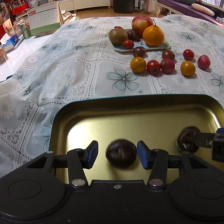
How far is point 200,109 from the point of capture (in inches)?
8.85

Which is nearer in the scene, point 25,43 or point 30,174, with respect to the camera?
point 30,174

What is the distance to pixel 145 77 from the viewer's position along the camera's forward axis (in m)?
0.285

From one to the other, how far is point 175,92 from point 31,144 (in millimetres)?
301

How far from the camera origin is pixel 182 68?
0.894ft

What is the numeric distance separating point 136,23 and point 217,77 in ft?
0.974

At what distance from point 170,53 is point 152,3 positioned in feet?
7.792

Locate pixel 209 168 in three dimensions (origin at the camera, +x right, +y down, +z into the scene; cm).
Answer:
(6.0, 3.5, 5.9)

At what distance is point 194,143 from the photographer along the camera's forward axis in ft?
0.564

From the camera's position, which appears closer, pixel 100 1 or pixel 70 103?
pixel 70 103

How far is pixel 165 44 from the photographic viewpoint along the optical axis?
14.45 inches

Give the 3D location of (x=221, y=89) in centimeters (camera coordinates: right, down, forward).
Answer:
(27.9, -6.0, 24.7)

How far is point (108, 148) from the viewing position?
18.0 centimetres

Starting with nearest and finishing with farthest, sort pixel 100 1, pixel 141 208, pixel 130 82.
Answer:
pixel 141 208, pixel 130 82, pixel 100 1

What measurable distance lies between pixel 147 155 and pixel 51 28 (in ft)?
3.180

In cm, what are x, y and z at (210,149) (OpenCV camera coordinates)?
(18.0, 6.9, 18.6)

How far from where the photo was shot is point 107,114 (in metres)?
0.230

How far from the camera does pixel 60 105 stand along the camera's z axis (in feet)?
0.815

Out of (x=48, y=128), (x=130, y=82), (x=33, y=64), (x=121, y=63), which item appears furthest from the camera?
(x=33, y=64)

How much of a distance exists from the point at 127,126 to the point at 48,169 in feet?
0.534

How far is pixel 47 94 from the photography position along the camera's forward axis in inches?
10.37

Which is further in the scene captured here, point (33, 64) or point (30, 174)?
point (33, 64)

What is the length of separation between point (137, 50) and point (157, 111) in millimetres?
183
